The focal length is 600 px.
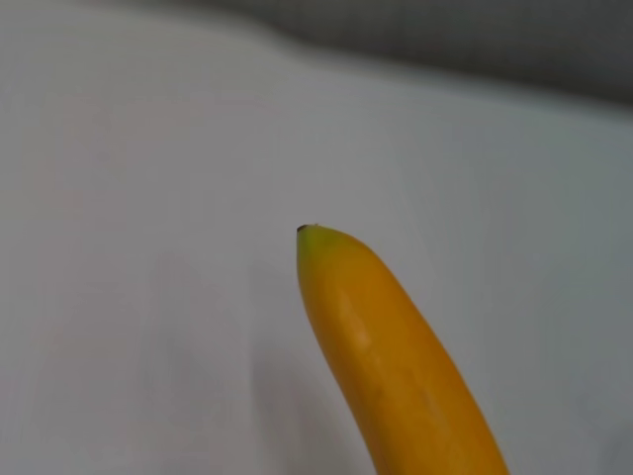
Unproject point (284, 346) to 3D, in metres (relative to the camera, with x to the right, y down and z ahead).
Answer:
(-0.011, 0.046, 0.262)

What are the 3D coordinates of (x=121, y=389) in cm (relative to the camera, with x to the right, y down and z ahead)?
(-7.2, 5.7, 23.1)

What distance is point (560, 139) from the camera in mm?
429

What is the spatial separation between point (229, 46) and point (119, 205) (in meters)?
0.159

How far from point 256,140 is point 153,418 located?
0.175 m

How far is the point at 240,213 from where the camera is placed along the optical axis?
0.305m

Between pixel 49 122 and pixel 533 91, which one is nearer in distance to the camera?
pixel 49 122

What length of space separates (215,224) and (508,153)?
0.215 metres

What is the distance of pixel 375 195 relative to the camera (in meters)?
0.343

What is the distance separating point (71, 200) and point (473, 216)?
218mm

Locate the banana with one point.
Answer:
[396,367]

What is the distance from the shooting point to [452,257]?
0.324 metres

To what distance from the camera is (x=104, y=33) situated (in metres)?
0.367

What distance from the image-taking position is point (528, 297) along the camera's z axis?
320 millimetres

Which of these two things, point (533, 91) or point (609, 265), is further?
point (533, 91)

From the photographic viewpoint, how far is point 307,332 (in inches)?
10.61

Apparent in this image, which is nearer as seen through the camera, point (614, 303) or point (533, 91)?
point (614, 303)

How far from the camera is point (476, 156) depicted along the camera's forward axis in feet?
1.289
